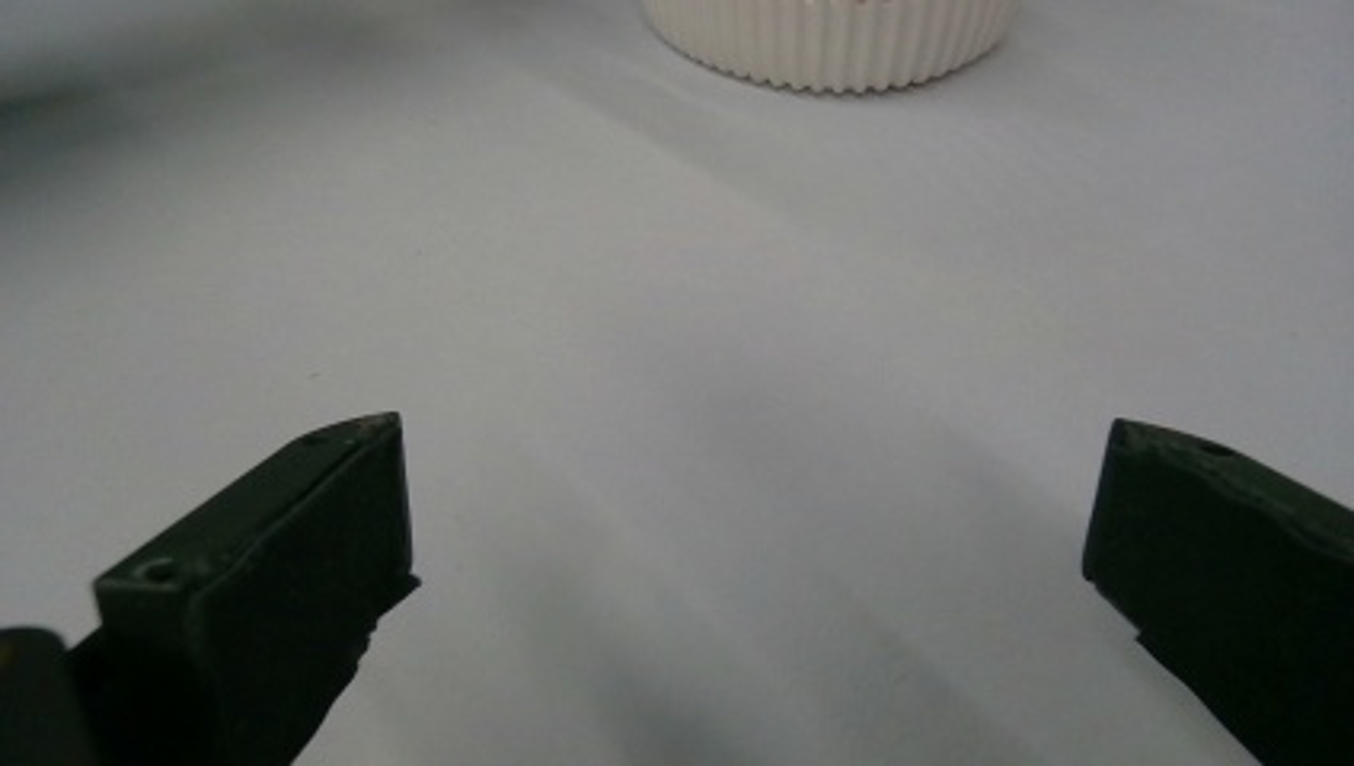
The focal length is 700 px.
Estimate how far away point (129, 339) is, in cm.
19.3
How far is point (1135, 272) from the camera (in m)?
0.173
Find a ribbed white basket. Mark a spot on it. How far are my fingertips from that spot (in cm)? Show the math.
Where the fingertips would meet: pixel (730, 423), depth: about 11.2 cm
Ribbed white basket: pixel (844, 46), depth: about 22.0 cm
Forward = object depth - fingertip depth = 22.0 - 11.2 = 10.8 cm
Right of the fingertips: about 4.5 cm
Down from the fingertips: about -11.4 cm
Straight-line distance = sqrt(forward^2 + right^2 + down^2) = sqrt(10.8^2 + 4.5^2 + (-11.4)^2) = 16.3 cm
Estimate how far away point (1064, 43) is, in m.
0.246
